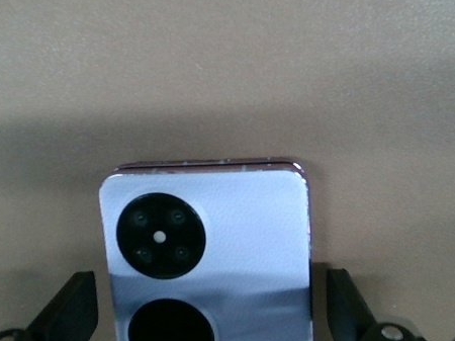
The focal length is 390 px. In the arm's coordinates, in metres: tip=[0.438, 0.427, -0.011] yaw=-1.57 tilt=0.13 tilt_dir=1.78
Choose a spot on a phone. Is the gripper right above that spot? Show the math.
Phone: at (206, 235)
Where the gripper would land: (212, 277)
Error right in the image: about 0.005 m
Error up in the image: about 0.033 m
Image right, in the arm's axes = (cos(yaw), sin(yaw)) = (cos(-1.57), sin(-1.57)) = (0.001, -1.000)
Image up, in the arm's axes = (-sin(yaw), cos(yaw)) = (1.000, 0.001)
Move = error right * image right + error up * image up = 0.005 * (0.001, -1.000) + 0.033 * (1.000, 0.001) = (0.033, -0.005) m
Goal = tip + move = (0.438, 0.427) + (0.033, -0.005) = (0.471, 0.422) m
Distance to move = sqrt(0.033^2 + (-0.005)^2) = 0.033 m
Lined up (within 0.02 m)? 0.033 >= 0.02, so no
